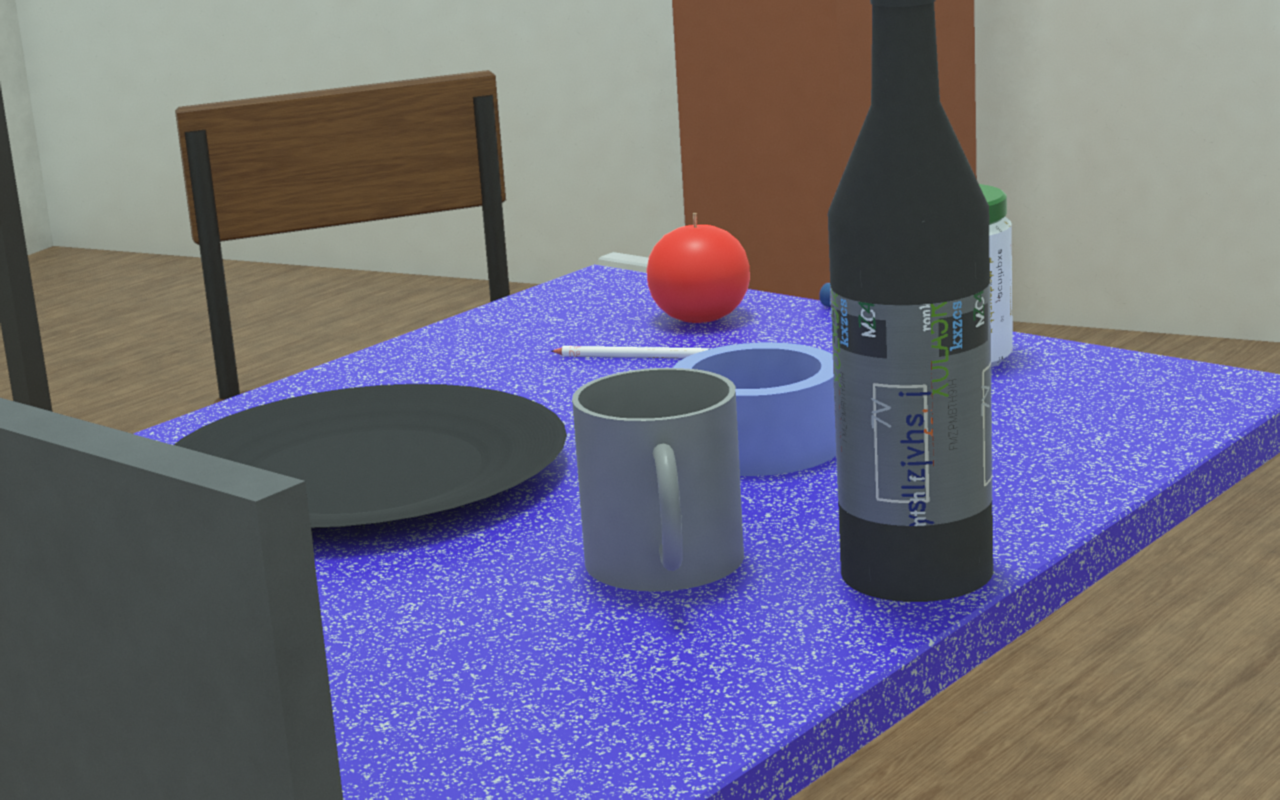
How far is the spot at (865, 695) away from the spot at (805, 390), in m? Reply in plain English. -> The vector from the spot at (865, 695) to the spot at (805, 390) has a length of 0.28m.
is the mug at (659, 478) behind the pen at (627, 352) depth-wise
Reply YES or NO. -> NO
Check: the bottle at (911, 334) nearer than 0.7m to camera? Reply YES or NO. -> NO
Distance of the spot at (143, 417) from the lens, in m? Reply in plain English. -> The estimated depth of the spot at (143, 417) from the camera is 4.29m.
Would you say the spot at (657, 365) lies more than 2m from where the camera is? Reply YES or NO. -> NO
